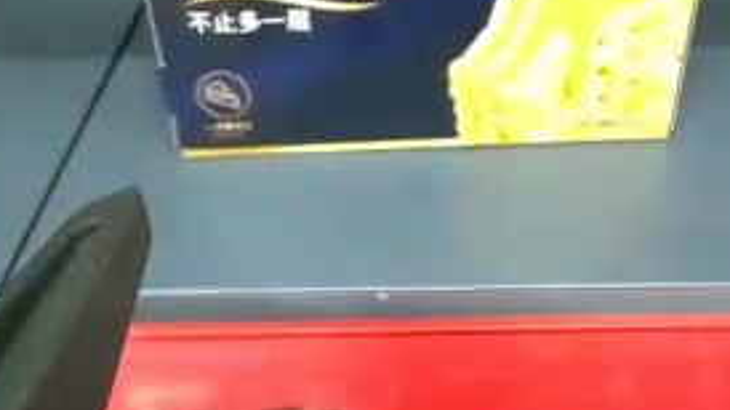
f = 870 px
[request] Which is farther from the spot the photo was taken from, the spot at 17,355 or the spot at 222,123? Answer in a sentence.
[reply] In this photo, of the spot at 17,355 and the spot at 222,123, the more distant one is the spot at 222,123.
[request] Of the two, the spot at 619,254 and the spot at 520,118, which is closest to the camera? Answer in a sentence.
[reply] Comparing how far the spot at 619,254 and the spot at 520,118 are from the camera, the nearer is the spot at 619,254.
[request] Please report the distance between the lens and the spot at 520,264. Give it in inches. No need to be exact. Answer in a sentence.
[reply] From the lens, the spot at 520,264 is about 9 inches away.
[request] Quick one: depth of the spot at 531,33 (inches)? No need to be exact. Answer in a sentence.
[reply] The distance between the camera and the spot at 531,33 comes out to 10 inches.
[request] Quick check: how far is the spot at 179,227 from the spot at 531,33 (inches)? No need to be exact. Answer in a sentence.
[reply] distance from the spot at 179,227 to the spot at 531,33 is roughly 5 inches
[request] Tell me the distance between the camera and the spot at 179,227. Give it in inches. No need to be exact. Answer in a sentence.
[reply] The distance between the camera and the spot at 179,227 comes out to 10 inches.
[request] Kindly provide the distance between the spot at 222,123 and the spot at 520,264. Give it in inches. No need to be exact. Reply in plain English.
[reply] Straight-line distance, the spot at 222,123 to the spot at 520,264: 4 inches.
